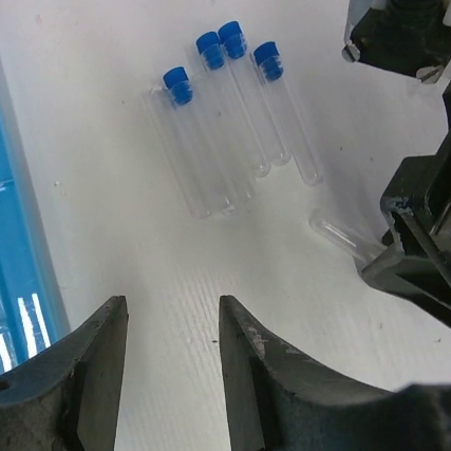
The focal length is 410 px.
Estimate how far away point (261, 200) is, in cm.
23.3
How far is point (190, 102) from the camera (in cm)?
23.0
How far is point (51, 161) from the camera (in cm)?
21.3
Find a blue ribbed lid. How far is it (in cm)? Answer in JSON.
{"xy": [266, 52], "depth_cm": 23.1}
